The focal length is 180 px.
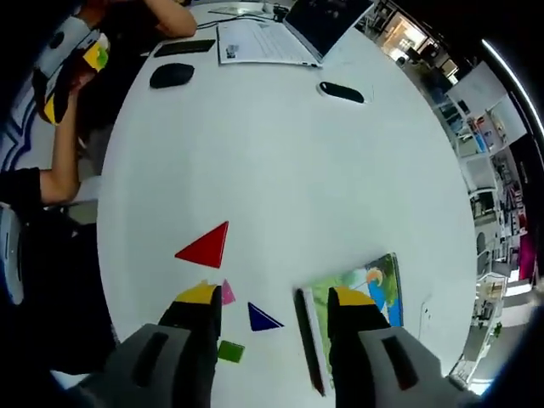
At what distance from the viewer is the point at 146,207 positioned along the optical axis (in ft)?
0.653

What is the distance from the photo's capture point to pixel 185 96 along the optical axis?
25.7 cm

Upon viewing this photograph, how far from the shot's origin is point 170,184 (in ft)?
0.704

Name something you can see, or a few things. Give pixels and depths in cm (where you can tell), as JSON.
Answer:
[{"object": "mouse", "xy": [173, 75], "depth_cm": 24.3}, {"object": "red triangle", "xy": [205, 246], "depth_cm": 20.5}, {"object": "pattern sheet", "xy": [374, 285], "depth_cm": 21.5}, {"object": "white worktop", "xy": [280, 153], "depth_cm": 26.1}, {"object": "laptop", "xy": [293, 29]}]

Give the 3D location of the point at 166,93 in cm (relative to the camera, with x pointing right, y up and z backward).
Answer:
(-20.9, 21.7, -25.1)

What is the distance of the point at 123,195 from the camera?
0.194 metres

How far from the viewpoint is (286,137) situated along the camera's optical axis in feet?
0.890

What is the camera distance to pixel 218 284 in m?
0.197

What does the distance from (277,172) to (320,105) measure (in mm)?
188

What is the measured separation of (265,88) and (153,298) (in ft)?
1.294

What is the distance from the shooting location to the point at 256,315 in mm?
195

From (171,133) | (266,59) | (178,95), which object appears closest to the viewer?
(171,133)

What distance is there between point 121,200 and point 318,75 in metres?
0.483

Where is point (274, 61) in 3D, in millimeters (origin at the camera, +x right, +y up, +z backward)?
(0, 329, -316)

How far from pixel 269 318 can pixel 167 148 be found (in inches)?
10.93

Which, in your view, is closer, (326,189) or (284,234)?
(284,234)

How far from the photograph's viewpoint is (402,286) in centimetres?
24.8

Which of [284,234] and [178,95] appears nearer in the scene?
[284,234]
